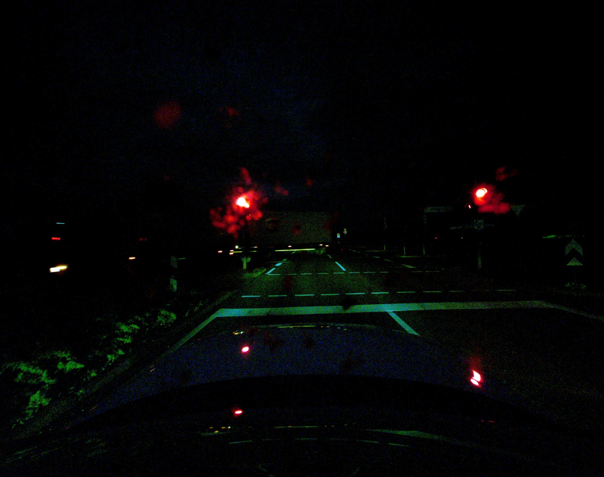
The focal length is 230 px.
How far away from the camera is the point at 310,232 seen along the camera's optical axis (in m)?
20.2

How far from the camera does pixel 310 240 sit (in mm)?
20232

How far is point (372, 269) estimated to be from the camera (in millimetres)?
10751

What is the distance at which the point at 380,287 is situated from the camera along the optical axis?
6.76 m

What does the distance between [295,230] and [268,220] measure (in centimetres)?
249

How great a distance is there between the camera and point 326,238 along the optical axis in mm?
20701

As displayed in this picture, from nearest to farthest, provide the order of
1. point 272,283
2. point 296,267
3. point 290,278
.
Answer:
point 272,283 < point 290,278 < point 296,267

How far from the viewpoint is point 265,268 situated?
10919 millimetres

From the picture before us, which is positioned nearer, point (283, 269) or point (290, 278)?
point (290, 278)

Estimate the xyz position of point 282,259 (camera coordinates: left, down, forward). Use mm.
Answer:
(1840, 1674, 17235)

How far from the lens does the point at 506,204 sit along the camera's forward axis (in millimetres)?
10166

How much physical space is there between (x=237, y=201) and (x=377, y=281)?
6.91 metres

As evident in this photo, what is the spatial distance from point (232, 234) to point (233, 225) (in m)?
0.68

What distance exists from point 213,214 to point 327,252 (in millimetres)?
12899

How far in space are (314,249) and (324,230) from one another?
6.53 feet

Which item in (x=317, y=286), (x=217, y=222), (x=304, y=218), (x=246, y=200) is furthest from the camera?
(x=304, y=218)

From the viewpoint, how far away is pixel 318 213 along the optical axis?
20.6 meters

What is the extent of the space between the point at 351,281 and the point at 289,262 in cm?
730

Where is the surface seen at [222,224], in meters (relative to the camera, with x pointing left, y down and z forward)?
(6.22, -0.94, 16.74)

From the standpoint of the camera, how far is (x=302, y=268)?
457 inches

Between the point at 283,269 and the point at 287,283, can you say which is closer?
the point at 287,283

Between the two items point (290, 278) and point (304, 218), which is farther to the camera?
point (304, 218)

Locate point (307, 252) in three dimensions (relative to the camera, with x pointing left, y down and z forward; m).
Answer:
(-0.09, 1.69, 24.91)
